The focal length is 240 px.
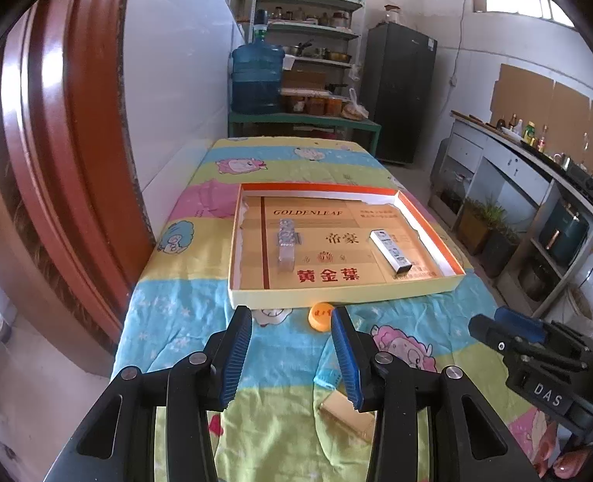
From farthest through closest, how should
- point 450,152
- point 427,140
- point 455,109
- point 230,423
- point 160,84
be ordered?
point 427,140 > point 455,109 > point 450,152 > point 160,84 > point 230,423

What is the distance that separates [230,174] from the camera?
19.43 inches

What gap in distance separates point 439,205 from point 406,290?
1.59m

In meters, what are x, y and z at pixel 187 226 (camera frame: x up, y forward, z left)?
(0.022, 0.337, 0.164)

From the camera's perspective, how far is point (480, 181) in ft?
3.74

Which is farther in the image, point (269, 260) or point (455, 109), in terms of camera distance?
point (455, 109)

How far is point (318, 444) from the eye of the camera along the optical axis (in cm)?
14.1

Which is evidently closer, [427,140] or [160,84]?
[160,84]

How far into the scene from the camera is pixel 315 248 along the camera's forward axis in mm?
322

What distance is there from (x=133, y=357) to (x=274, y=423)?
0.15m

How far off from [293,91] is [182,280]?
1171 millimetres

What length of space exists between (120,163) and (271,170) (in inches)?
13.87

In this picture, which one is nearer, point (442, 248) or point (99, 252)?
point (99, 252)

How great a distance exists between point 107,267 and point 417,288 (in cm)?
37.5

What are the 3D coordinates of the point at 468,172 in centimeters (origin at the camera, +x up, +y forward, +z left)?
(47.2, 126.1, -115.8)

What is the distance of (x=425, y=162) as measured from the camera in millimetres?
2190

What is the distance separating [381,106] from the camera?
1.88 metres

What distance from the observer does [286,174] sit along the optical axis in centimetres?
50.9

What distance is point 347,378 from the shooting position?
78 millimetres

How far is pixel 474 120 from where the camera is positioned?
3.307 feet

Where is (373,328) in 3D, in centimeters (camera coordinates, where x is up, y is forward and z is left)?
(-9.2, 23.5, -8.3)

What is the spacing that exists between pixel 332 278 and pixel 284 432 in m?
0.18

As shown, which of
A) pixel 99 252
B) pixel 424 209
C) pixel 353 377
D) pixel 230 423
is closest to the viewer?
pixel 353 377
